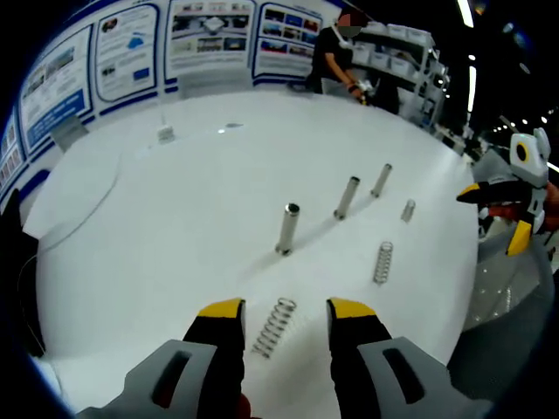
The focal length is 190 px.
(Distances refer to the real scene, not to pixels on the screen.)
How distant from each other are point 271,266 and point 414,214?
254mm

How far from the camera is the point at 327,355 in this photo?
0.113 meters

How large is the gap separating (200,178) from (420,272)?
1.070 ft

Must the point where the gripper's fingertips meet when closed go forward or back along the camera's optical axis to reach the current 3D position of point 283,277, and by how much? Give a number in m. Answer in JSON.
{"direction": "forward", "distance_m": 0.047}

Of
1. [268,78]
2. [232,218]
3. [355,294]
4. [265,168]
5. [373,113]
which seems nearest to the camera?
[355,294]

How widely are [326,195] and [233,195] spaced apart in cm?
12.7

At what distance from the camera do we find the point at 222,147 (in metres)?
0.327

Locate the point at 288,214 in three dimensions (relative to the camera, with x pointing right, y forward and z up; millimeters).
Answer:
(5, 142, 0)

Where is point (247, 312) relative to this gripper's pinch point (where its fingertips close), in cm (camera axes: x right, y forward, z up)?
(-3.2, 1.9, -2.2)

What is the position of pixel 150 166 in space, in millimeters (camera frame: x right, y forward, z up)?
(-237, 264, 86)

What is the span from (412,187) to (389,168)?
0.497ft

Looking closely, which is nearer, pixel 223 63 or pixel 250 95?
pixel 250 95

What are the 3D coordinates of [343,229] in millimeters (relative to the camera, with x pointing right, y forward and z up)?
(73, 213, -18)

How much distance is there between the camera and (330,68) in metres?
1.046

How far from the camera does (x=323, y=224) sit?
214 mm

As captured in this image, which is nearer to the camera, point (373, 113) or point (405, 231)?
point (405, 231)

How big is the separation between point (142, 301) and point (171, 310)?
0.033 meters

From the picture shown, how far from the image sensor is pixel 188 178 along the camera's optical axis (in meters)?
0.248

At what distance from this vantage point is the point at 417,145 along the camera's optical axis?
2.063 ft

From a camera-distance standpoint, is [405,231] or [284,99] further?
[284,99]

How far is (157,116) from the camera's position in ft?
1.629

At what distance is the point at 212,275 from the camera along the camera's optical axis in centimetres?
15.3

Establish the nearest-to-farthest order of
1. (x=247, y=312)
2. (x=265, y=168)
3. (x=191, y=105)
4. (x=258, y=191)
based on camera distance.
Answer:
1. (x=247, y=312)
2. (x=258, y=191)
3. (x=265, y=168)
4. (x=191, y=105)

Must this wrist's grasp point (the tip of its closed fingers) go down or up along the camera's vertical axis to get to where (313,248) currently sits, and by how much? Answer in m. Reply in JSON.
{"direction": "up", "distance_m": 0.023}

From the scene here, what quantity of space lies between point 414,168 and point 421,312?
406 mm

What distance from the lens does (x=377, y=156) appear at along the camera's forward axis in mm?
400

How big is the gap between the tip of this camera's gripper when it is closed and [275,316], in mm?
33
